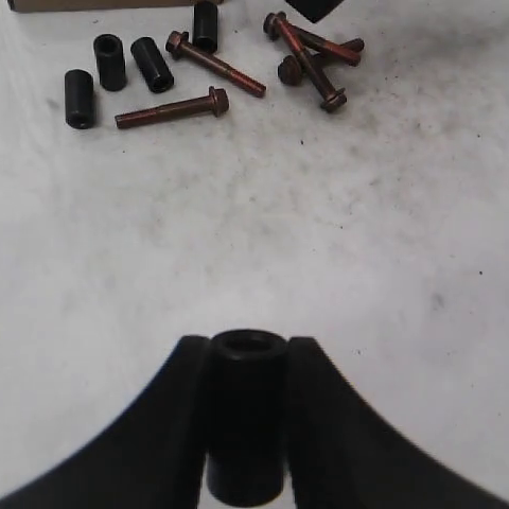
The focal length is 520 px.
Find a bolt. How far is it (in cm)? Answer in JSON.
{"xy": [178, 45], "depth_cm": 35.0}
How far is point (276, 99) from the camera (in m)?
0.36
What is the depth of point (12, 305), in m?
0.28
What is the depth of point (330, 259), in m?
0.32
